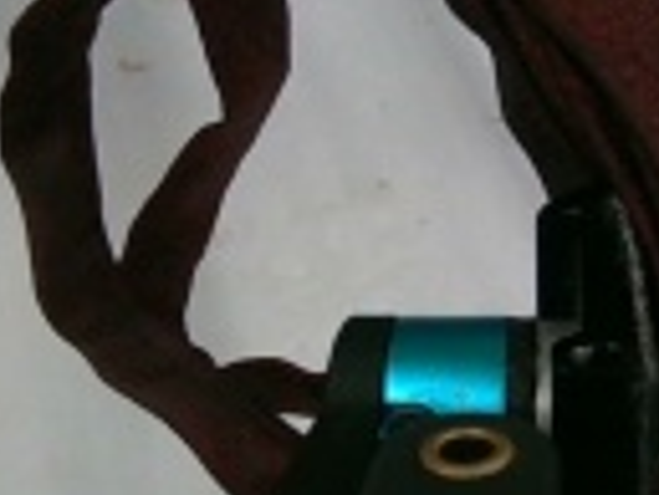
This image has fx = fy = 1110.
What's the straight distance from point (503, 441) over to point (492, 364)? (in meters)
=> 0.014 meters
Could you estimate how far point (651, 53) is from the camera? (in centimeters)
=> 9.5 centimeters
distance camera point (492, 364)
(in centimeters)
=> 8.3 centimeters
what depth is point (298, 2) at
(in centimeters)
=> 42.5 centimeters
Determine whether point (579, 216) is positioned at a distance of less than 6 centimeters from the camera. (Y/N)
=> N
